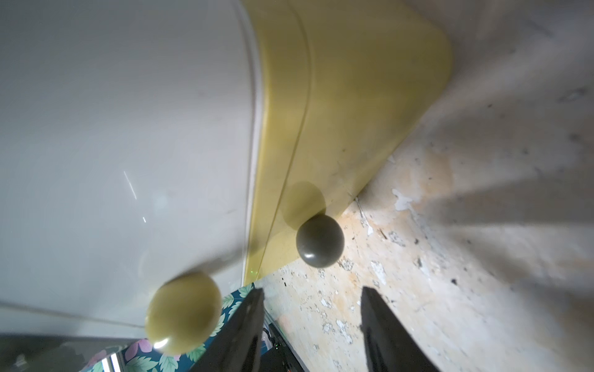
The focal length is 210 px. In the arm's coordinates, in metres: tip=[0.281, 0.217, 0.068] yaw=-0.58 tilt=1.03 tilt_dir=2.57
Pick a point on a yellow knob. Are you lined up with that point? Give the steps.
Yellow knob: at (183, 313)
Going straight down, the gripper lands at: (394, 249)
Gap right in the picture ≈ -0.017 m
Gap up in the picture ≈ 0.006 m (measured parallel to the ground, though from here the point appears below the landing spot)
Picture right, in the arm's axes = (cos(yaw), sin(yaw)) = (cos(-0.58), sin(-0.58)) = (0.836, -0.548)
Picture up, in the arm's axes = (-sin(yaw), cos(yaw)) = (0.548, 0.836)
Move = gap right * picture right + gap up * picture up = -0.017 * (0.836, -0.548) + 0.006 * (0.548, 0.836) = (-0.011, 0.014) m
New position = tip + move = (0.281, 0.217) + (-0.011, 0.014) = (0.270, 0.231) m
Length of the move = sqrt((-0.011)^2 + 0.014^2) = 0.018 m
Lined up (within 0.02 m)? 0.018 < 0.02, so yes
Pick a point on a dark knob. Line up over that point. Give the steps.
Dark knob: at (319, 241)
Going straight down, the gripper lands at: (394, 249)
Gap right in the picture ≈ -0.018 m
Gap up in the picture ≈ 0.010 m
Picture right, in the arm's axes = (cos(yaw), sin(yaw)) = (cos(-0.58), sin(-0.58)) = (0.836, -0.548)
Picture up, in the arm's axes = (-sin(yaw), cos(yaw)) = (0.548, 0.836)
Move = gap right * picture right + gap up * picture up = -0.018 * (0.836, -0.548) + 0.010 * (0.548, 0.836) = (-0.010, 0.018) m
New position = tip + move = (0.281, 0.217) + (-0.010, 0.018) = (0.271, 0.235) m
Length of the move = sqrt((-0.010)^2 + 0.018^2) = 0.021 m
Already lined up (within 0.02 m)? 0.021 >= 0.02, so no
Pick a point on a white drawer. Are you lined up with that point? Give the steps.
White drawer: at (129, 96)
Going straight down, the gripper lands at: (394, 249)
Gap right in the picture ≈ 0.007 m (measured parallel to the ground, though from here the point appears left of the landing spot)
Gap up in the picture ≈ 0.084 m
Picture right, in the arm's axes = (cos(yaw), sin(yaw)) = (cos(-0.58), sin(-0.58)) = (0.836, -0.548)
Picture up, in the arm's axes = (-sin(yaw), cos(yaw)) = (0.548, 0.836)
Move = gap right * picture right + gap up * picture up = 0.007 * (0.836, -0.548) + 0.084 * (0.548, 0.836) = (0.052, 0.066) m
New position = tip + move = (0.281, 0.217) + (0.052, 0.066) = (0.333, 0.283) m
Length of the move = sqrt(0.052^2 + 0.066^2) = 0.084 m
Lined up (within 0.02 m)? 0.084 >= 0.02, so no
